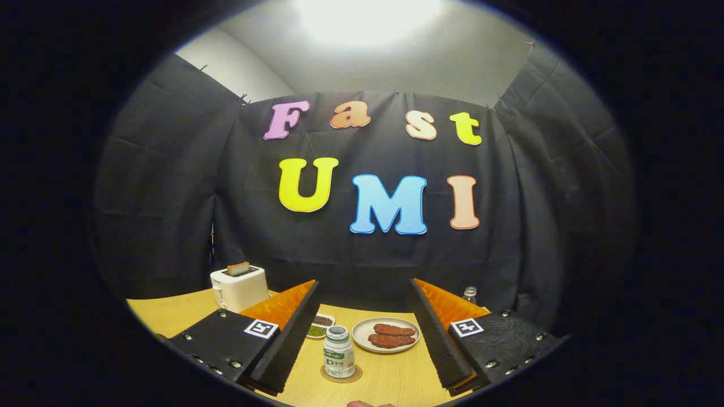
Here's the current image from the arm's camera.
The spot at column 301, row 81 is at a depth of 1884 mm.
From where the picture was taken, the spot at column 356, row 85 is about 1870 mm away.
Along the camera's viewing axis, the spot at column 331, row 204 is 850 mm out.
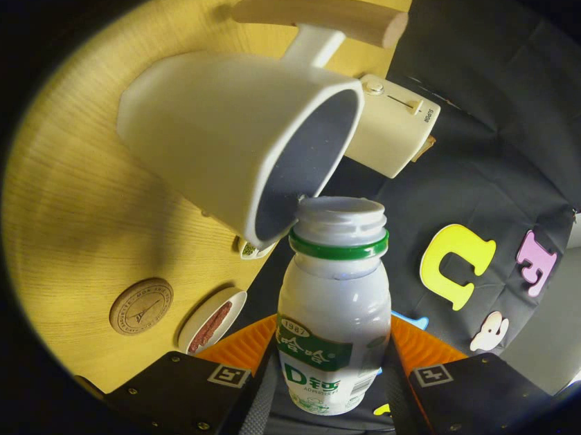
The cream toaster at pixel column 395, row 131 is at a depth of 301 mm.
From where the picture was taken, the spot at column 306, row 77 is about 49 mm away.
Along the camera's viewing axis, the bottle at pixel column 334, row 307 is 80 mm out.
